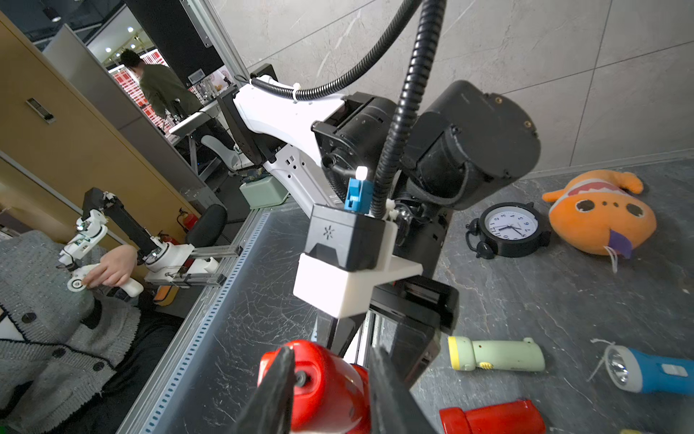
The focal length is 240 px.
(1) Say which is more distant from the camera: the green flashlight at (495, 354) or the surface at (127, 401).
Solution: The surface at (127, 401).
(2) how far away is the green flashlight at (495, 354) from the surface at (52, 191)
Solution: About 240.8 centimetres.
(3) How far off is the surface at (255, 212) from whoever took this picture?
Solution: About 100.4 centimetres.
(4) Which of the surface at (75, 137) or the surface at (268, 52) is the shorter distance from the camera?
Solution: The surface at (268, 52).
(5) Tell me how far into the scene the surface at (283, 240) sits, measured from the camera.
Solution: About 80.3 centimetres.
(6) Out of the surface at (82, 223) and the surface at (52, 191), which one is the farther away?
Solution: The surface at (52, 191).
